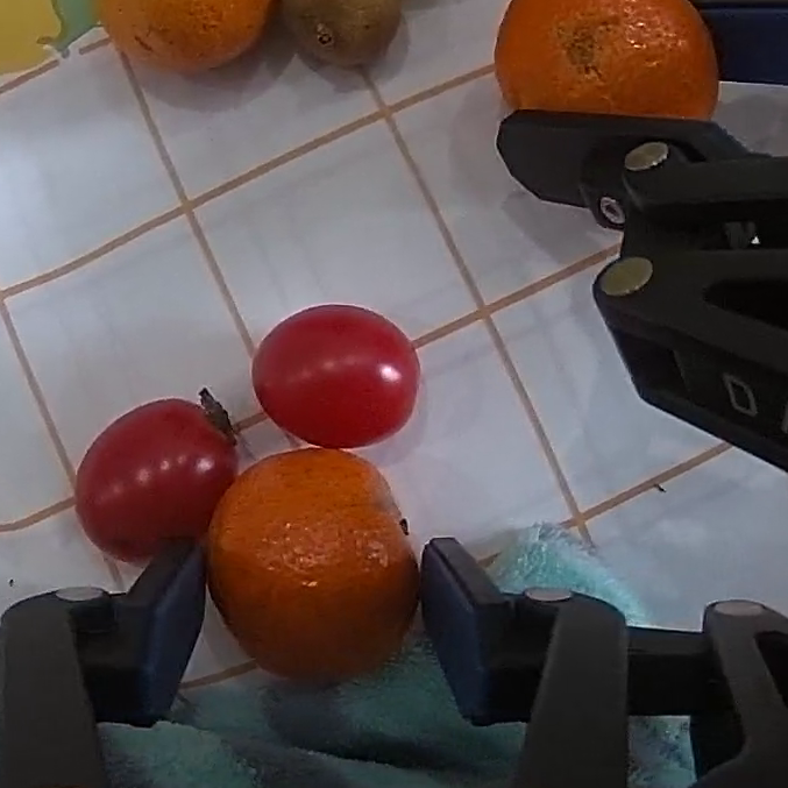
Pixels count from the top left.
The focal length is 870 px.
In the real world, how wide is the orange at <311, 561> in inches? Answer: 1.3 inches.
